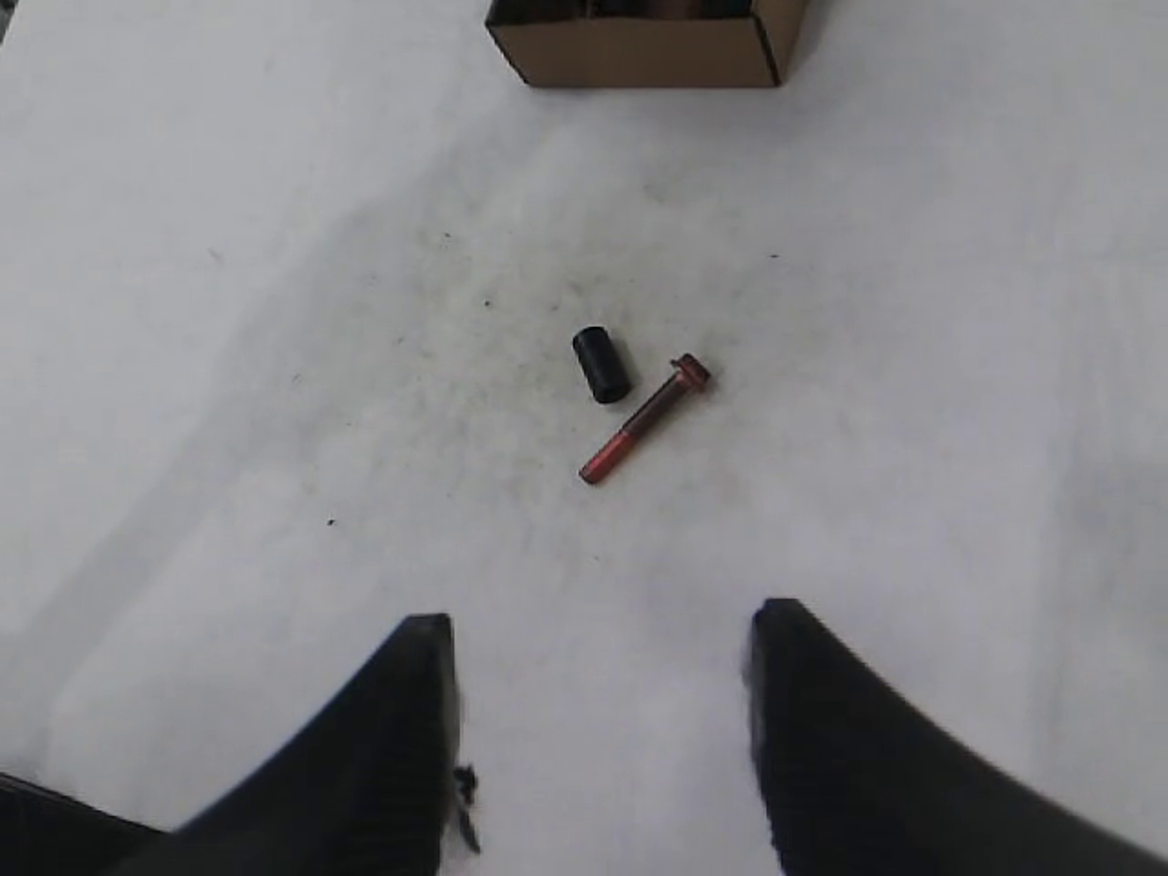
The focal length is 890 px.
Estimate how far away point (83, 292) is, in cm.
60.1
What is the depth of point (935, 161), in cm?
39.9
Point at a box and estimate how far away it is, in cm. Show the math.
Location: (639, 52)
Opposite edges: (495, 44), (796, 44)
Size in pixels = 796 - 495 = 301 px
Real size ≈ 15.7 cm
Distance = focal length * real size / size in pixels = 890 * 15.7 / 301 = 46.4 cm
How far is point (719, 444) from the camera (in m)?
0.393
